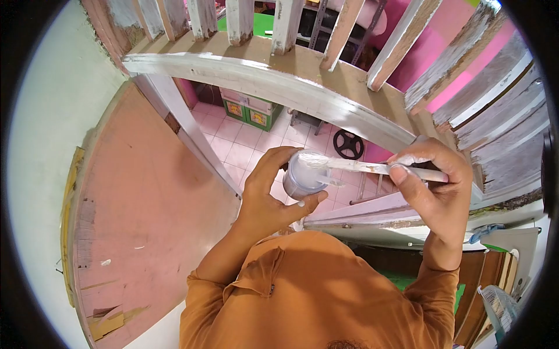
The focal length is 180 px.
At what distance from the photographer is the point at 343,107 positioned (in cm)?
19.6

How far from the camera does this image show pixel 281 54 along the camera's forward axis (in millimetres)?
199

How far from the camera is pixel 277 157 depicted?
228 mm

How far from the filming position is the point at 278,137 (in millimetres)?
2447

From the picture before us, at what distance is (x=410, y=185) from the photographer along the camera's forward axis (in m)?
0.120

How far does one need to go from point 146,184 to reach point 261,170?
1.278 feet

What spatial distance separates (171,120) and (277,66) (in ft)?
1.523

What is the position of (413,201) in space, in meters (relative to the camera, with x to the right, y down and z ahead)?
(0.108, 0.023, 0.119)

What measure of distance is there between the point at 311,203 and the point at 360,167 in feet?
0.273

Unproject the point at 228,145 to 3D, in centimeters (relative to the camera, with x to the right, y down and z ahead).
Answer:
(-73.9, -38.1, 230.8)

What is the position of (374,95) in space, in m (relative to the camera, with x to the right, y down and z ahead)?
(0.122, -0.105, 0.200)

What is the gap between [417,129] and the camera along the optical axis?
191 mm

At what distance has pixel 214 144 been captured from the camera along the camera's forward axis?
7.311 feet

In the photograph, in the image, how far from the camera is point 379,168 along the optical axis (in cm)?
15.2

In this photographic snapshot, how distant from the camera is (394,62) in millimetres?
144

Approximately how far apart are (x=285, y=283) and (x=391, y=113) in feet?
0.941
